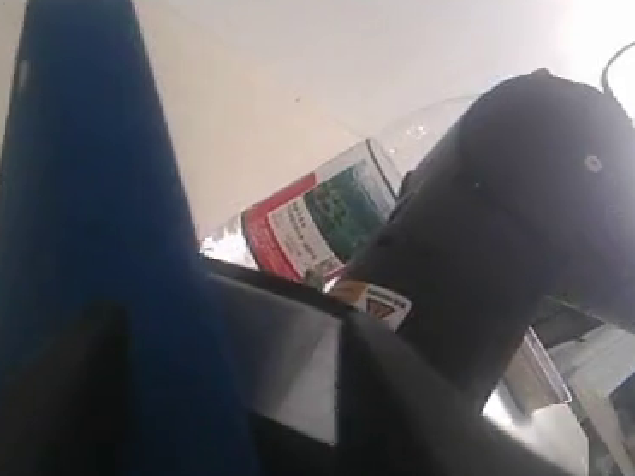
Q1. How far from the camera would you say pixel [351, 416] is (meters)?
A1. 0.113

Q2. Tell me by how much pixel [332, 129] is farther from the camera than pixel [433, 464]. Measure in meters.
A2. 0.781

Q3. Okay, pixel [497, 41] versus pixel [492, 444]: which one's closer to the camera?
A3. pixel [492, 444]

